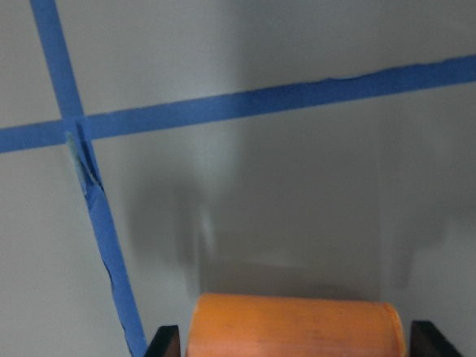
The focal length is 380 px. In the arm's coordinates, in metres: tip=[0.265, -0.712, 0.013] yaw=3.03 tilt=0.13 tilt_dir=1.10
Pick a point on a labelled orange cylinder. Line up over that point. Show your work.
Labelled orange cylinder: at (252, 343)
Where the gripper would land: (291, 331)
Error right in the picture ≈ -0.015 m
Error up in the picture ≈ 0.007 m, ignoring height (the point only appears below the landing spot because of the viewpoint)
Picture right, in the arm's axes = (cos(yaw), sin(yaw)) = (cos(3.03), sin(3.03)) = (-0.994, 0.111)
Picture up, in the arm's axes = (-sin(yaw), cos(yaw)) = (-0.111, -0.994)
Move = error right × picture right + error up × picture up = -0.015 × (-0.994, 0.111) + 0.007 × (-0.111, -0.994) = (0.014, -0.009) m
New position = tip + move = (0.265, -0.712) + (0.014, -0.009) = (0.279, -0.721) m
Length of the move = √(0.014² + (-0.009)²) = 0.017 m
Already lined up (within 0.02 m)? 0.017 < 0.02, so yes
